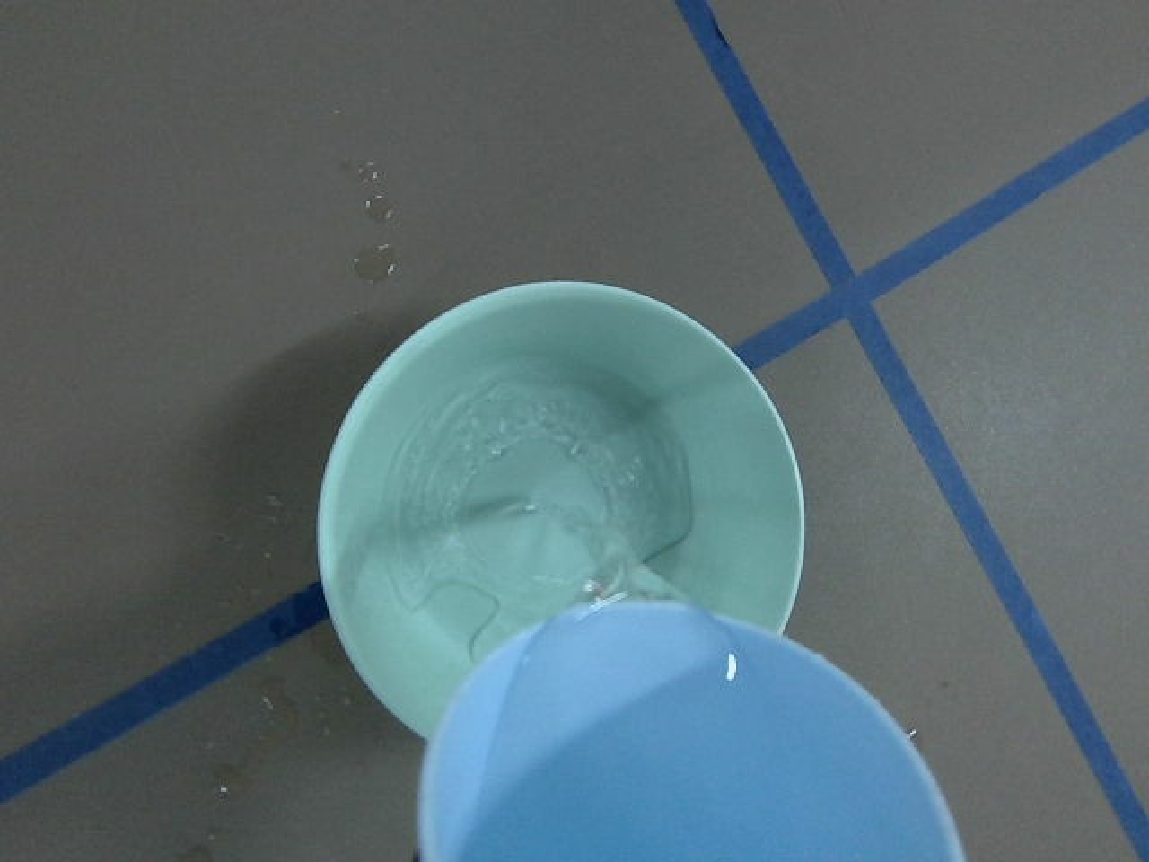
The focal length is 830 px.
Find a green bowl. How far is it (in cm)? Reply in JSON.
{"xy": [561, 448], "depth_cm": 23.9}
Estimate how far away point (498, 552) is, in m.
0.235
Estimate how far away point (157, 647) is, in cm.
21.9
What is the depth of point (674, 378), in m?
0.222
